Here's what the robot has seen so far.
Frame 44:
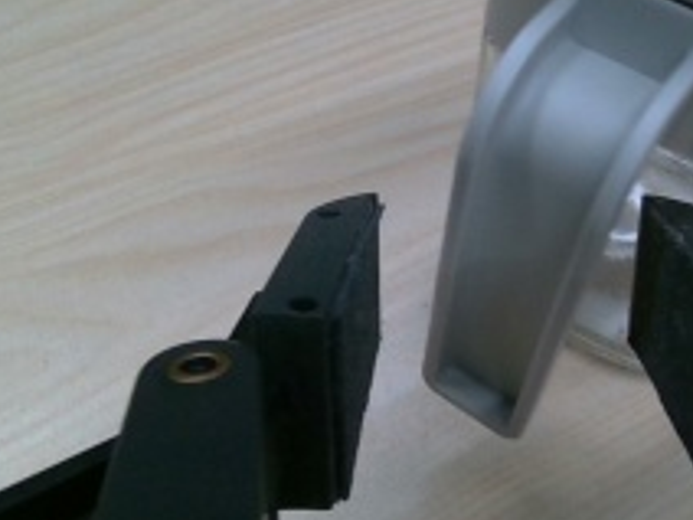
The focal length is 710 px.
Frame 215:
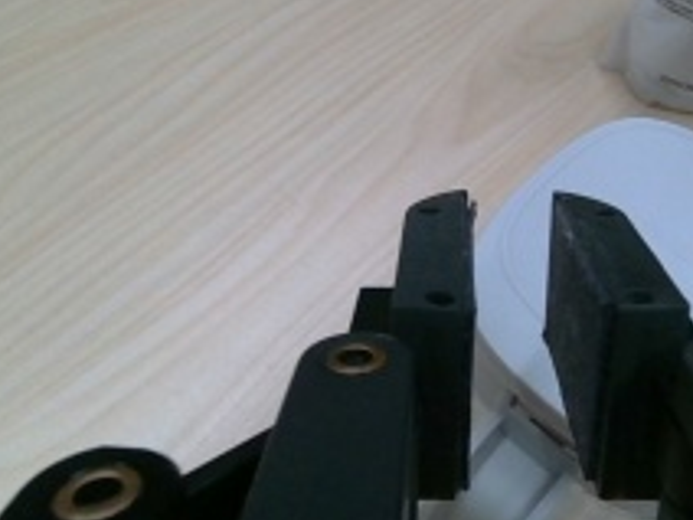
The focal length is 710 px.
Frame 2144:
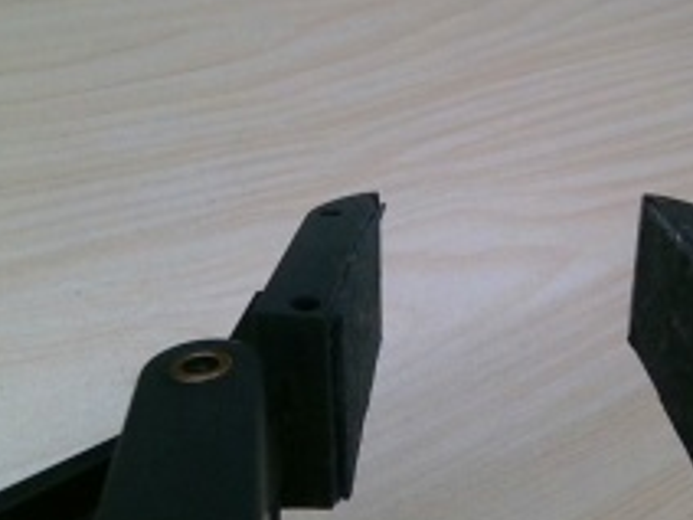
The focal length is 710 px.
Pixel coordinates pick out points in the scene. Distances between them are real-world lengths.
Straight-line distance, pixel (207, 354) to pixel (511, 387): 13.8 cm.
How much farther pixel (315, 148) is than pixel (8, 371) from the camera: 5.1 cm.
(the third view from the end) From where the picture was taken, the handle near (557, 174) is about 9.7 cm away.
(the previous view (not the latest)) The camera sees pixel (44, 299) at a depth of 27.6 cm.
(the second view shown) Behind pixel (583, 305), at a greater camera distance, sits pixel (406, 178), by 22.5 cm.
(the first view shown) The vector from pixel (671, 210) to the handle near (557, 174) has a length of 2.0 cm.
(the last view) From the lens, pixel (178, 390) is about 7.4 cm away.
